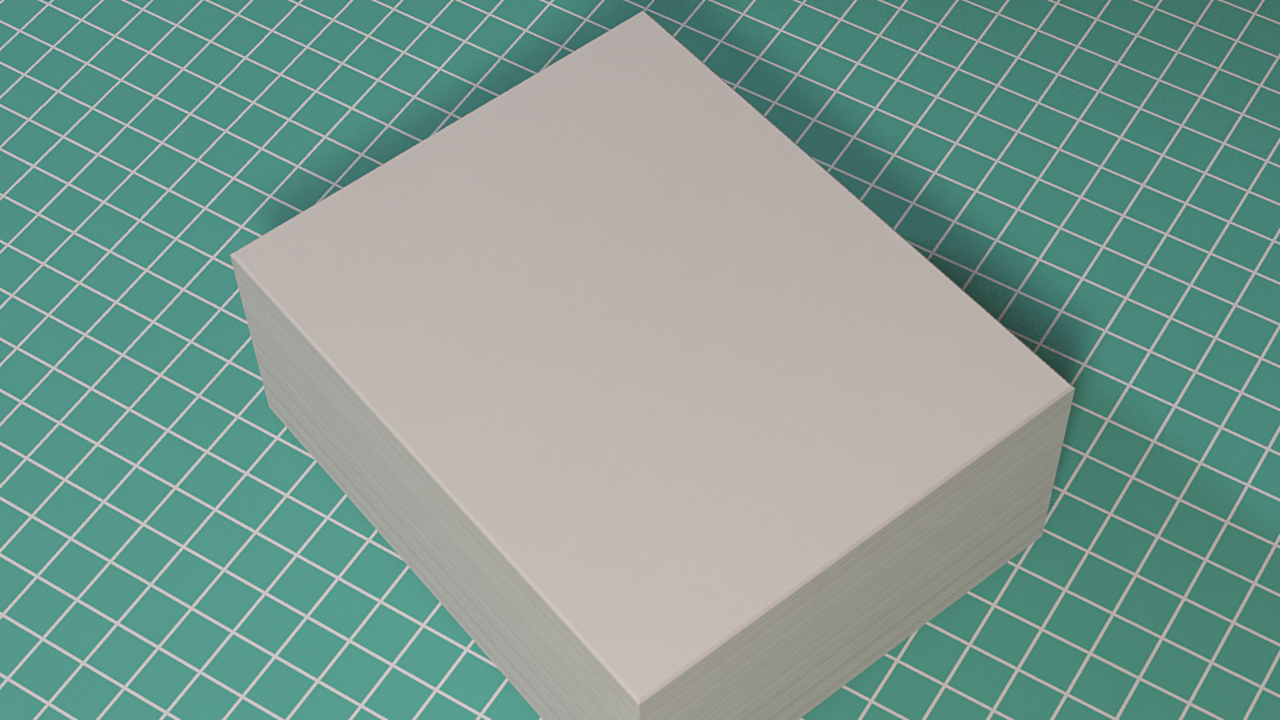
Prompt: Checking: how far is pixel column 527, row 537 from my camera right now?
A) 34.9 centimeters
B) 53.0 centimeters
C) 23.0 centimeters
Response: B

Prompt: Camera distance of the box seen at column 652, row 393?
A) 158.8 centimeters
B) 55.3 centimeters
C) 269.1 centimeters
D) 93.7 centimeters
Response: B

Prompt: Estimate depth: pixel column 911, row 499.
A) 100.0 centimeters
B) 53.4 centimeters
Response: B

Prompt: Camera distance of pixel column 780, row 499?
A) 27.4 centimeters
B) 104.1 centimeters
C) 53.4 centimeters
D) 202.7 centimeters
Response: C

Prompt: I'd like to know the distance between pixel column 780, row 499 and pixel column 911, row 499.
A) 1.9 centimeters
B) 3.0 centimeters
C) 4.7 centimeters
Response: B

Prompt: Which is at a greater distance from the camera, pixel column 279, row 74 or pixel column 540, row 322?
A) pixel column 279, row 74
B) pixel column 540, row 322
Response: A

